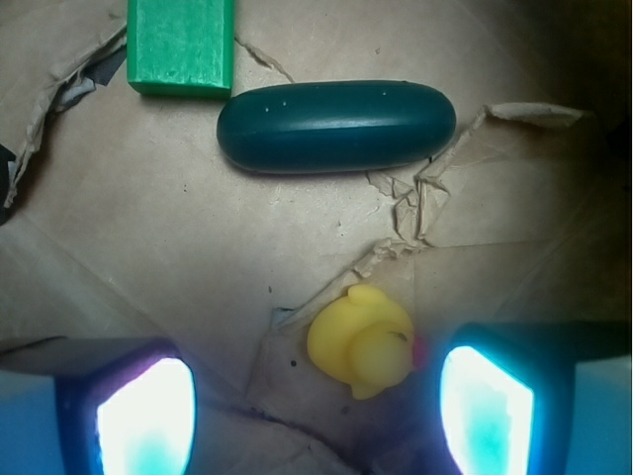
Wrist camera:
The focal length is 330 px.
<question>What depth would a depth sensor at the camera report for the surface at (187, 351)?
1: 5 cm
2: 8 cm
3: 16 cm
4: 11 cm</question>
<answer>4</answer>
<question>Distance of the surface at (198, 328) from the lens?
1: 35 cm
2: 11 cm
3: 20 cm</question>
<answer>2</answer>
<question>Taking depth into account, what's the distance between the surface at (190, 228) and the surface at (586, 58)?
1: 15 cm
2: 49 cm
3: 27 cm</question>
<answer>1</answer>
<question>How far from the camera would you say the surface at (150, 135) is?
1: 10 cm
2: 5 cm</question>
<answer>1</answer>
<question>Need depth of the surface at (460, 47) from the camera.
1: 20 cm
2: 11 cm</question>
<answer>2</answer>
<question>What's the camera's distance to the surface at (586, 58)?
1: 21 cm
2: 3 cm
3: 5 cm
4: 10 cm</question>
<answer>4</answer>
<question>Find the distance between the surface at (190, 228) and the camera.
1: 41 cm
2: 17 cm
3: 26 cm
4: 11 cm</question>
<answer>4</answer>
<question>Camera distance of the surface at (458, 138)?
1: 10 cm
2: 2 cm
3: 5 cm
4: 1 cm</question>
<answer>1</answer>
